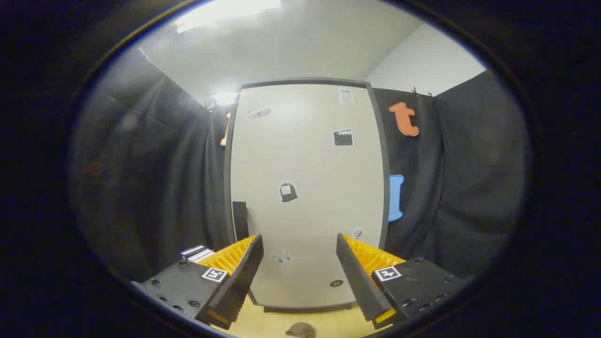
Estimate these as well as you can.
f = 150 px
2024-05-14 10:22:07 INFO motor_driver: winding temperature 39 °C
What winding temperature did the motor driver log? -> The motor driver logged a winding temperature of 39 °C.
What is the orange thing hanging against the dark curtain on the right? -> A letter t
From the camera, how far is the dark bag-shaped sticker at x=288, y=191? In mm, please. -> About 306 mm.
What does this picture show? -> It shows a gripper with black and yellow fingers facing a pale, sticker-dotted panel set between black curtains.
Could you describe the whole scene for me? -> A wide-angle view looks past two gripper fingers toward a tall pale panel with a dark frame and several small stickers on it. Black curtains hang on both sides, with an orange letter and a blue shape on the right. A bright light shines on the ceiling above, and the floor below is yellowish.
